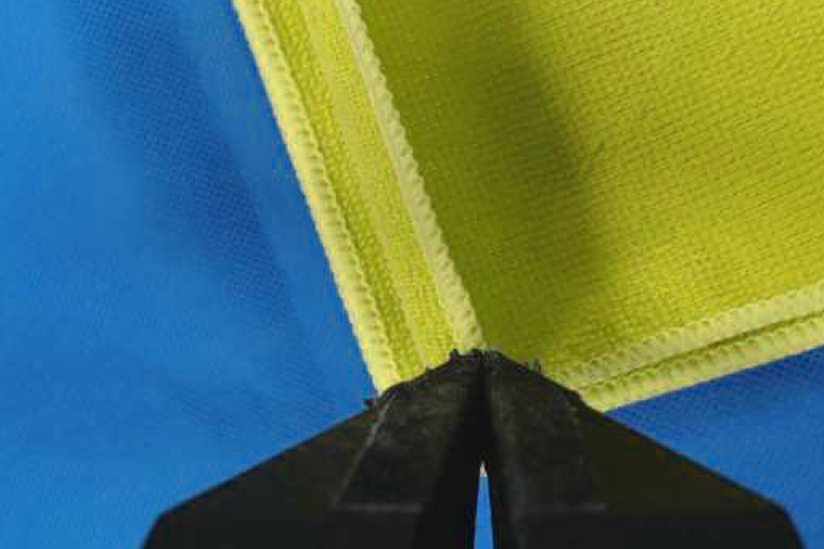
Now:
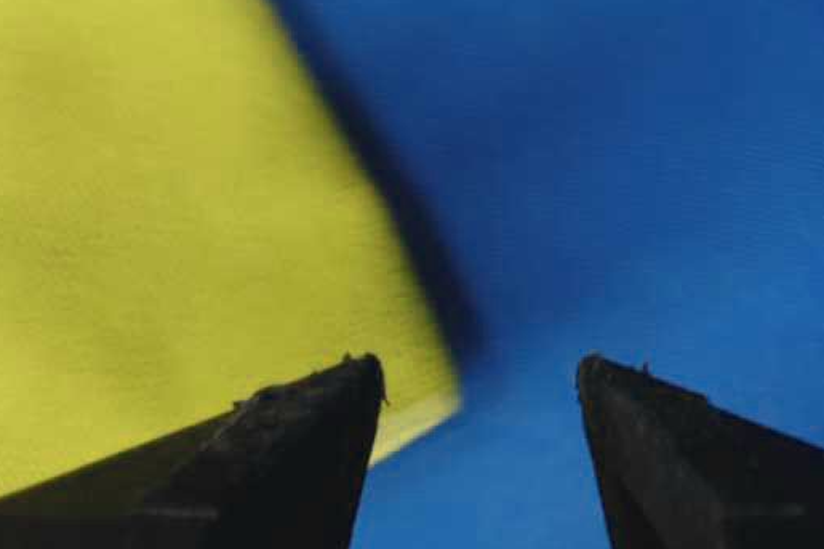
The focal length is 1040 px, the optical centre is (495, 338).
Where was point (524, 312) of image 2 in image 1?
out of view
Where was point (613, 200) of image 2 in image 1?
out of view
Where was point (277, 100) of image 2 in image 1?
out of view
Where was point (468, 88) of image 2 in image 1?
out of view
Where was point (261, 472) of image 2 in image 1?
on the gripper
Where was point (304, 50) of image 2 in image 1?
out of view
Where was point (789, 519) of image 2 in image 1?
on the gripper
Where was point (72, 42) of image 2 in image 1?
out of view
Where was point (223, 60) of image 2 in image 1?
out of view
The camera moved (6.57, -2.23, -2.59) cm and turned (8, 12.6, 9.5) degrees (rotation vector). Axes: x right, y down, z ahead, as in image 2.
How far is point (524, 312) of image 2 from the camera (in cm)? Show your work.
Same point in image 1: out of view, so can't triangulate
Estimated depth ≈ 22.9 cm
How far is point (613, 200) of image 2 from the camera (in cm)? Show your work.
Same point in image 1: out of view, so can't triangulate
Estimated depth ≈ 23.0 cm
